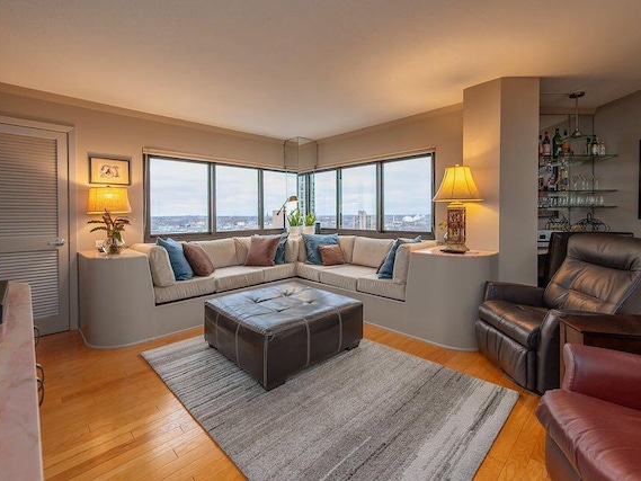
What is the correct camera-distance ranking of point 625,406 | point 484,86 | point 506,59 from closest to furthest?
point 625,406 → point 506,59 → point 484,86

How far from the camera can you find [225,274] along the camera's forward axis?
388cm

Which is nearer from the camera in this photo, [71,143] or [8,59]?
[8,59]

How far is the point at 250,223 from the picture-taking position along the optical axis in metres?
5.16

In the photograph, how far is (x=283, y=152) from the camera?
214 inches

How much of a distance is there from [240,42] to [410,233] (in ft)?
9.68

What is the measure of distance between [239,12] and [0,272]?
325 centimetres

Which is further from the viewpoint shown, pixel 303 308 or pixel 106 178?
pixel 106 178

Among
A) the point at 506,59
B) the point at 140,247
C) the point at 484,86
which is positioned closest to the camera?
the point at 506,59

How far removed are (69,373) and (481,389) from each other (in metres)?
3.05

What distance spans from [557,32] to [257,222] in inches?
164

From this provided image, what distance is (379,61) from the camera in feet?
8.60

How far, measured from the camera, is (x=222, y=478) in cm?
157

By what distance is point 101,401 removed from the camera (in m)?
2.22

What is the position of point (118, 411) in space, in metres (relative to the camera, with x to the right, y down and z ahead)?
(-1.24, 1.06, 2.10)

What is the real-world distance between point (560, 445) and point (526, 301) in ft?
5.36

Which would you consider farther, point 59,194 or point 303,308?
point 59,194

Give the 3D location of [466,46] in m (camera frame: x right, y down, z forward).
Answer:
(1.08, -1.42, 2.38)

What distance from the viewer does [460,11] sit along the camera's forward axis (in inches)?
77.7

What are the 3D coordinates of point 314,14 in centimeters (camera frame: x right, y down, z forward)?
(-3, -139, 203)

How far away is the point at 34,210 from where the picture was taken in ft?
11.1

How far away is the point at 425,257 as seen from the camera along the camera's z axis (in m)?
3.02

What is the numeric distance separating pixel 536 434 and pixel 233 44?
10.3ft
